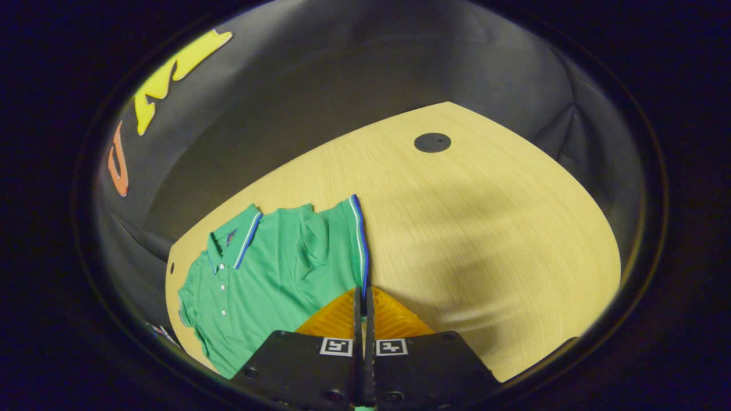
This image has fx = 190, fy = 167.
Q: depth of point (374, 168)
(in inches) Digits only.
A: 9.3
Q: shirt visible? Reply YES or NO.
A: YES
